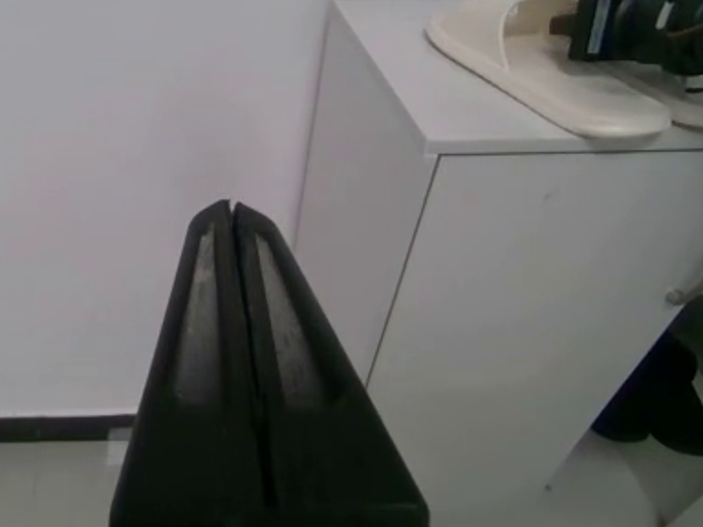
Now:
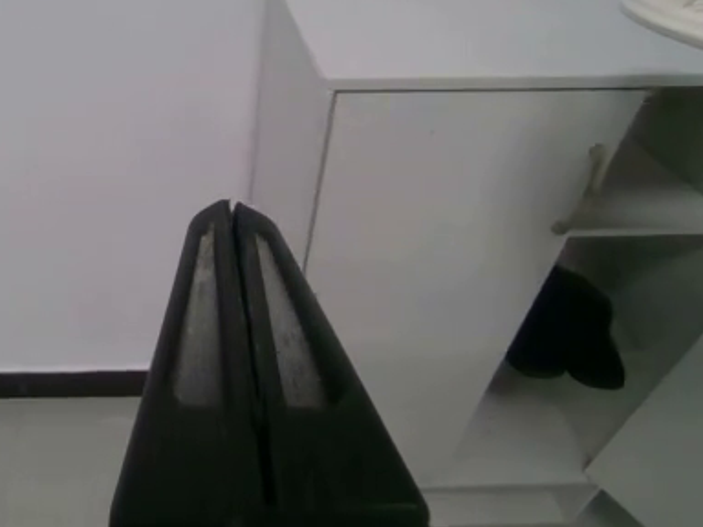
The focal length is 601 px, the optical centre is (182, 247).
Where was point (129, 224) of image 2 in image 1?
[160, 266]
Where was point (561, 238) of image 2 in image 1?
[676, 308]
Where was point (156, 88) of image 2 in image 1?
[195, 124]
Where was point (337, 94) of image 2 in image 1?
[441, 157]
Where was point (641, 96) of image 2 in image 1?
out of view
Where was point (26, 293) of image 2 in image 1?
[47, 337]
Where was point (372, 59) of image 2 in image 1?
[477, 112]
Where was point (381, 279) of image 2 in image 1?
[466, 352]
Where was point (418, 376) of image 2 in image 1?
[492, 447]
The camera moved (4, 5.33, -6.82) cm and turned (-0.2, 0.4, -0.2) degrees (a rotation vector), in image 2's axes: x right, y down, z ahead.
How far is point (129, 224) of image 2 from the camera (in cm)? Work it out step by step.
In image 1: (160, 266)
Lens distortion: small
Corrected for the turn = (160, 266) rotated by (0.2, -0.4, 0.2) degrees = (156, 264)
Parallax in y = 264 - 224 = 40 px
Pixels from centre = 264 - 247 = 17 px
Depth = (focal length × move down - pixels from centre × move ahead) / parallax = (601 × 5.33 - 17 × (-6.82)) / 40 = (3203.33 - (-115.94)) / 40 = 3319.27 / 40 = 83.0 cm
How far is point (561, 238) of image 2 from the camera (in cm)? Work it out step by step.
In image 1: (676, 308)
Lens distortion: too large to triangulate
Depth by eye ≈ 52.6 cm
